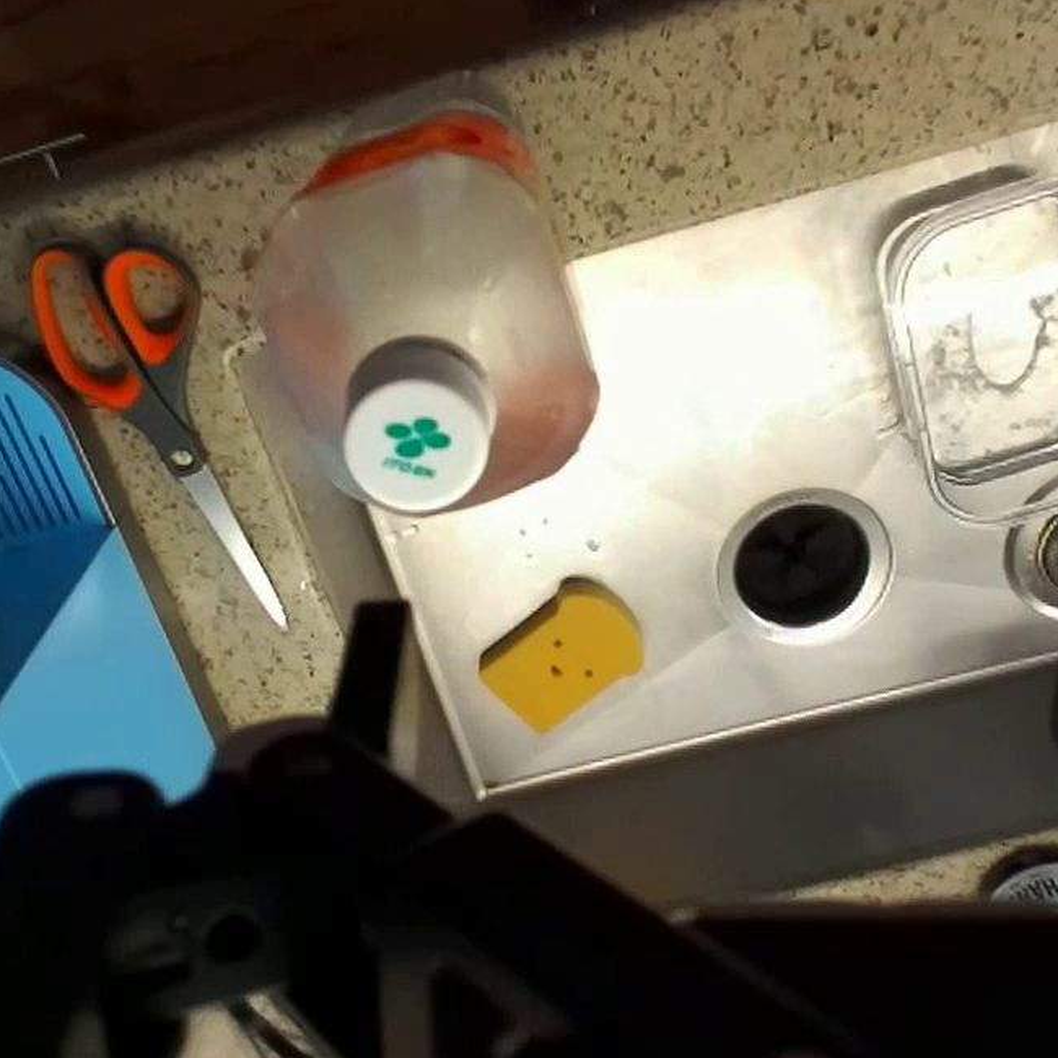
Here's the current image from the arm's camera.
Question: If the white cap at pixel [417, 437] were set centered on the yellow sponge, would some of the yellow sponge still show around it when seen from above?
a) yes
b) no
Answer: a

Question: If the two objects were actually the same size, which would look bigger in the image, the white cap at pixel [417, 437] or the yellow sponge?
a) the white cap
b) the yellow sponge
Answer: a

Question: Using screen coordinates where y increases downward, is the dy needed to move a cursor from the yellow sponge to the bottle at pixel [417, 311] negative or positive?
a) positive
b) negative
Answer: b

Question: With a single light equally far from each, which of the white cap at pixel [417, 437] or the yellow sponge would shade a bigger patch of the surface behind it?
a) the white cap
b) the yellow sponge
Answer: b

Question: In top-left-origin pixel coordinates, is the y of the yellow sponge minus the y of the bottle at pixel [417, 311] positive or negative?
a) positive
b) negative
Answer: a

